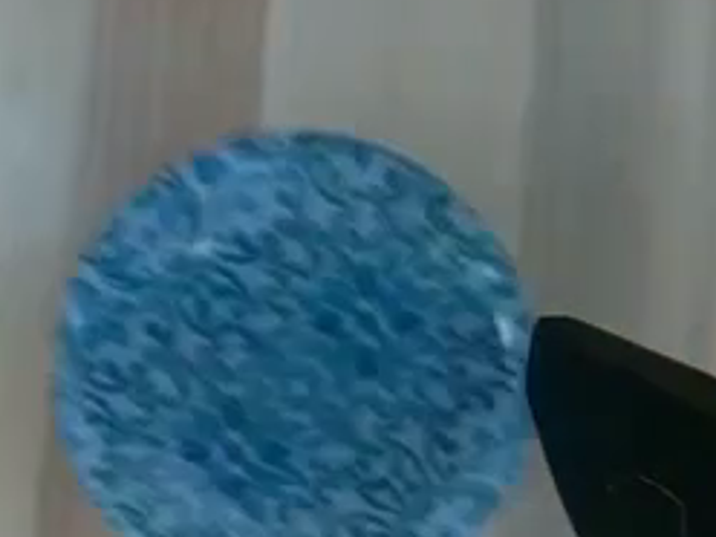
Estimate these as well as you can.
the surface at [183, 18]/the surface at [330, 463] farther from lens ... surface at [183, 18]
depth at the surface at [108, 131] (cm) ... 15.6
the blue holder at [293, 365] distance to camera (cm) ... 11.6
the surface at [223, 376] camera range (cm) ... 11.5
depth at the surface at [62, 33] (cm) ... 15.4
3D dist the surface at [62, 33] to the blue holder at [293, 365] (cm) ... 7.8
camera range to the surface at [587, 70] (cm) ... 16.5
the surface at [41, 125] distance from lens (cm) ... 15.4
